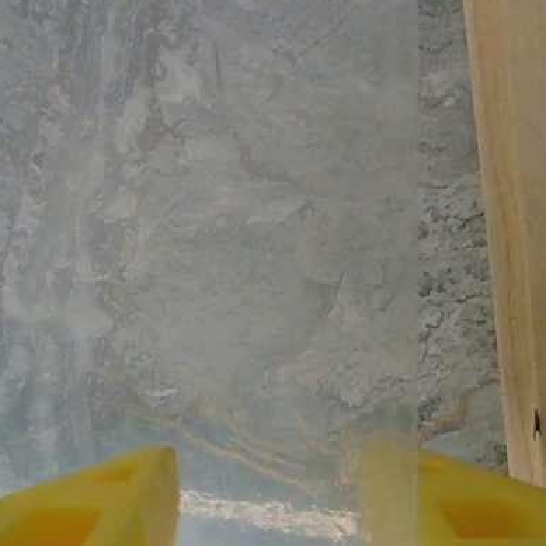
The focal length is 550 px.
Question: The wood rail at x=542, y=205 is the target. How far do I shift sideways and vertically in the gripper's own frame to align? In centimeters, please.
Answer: To center the wood rail at x=542, y=205 on the tool axis, the gripper moves 4.8 cm to the right and 4.0 cm up.

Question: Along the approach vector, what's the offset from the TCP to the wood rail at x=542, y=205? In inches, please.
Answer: Still 0.8 in.

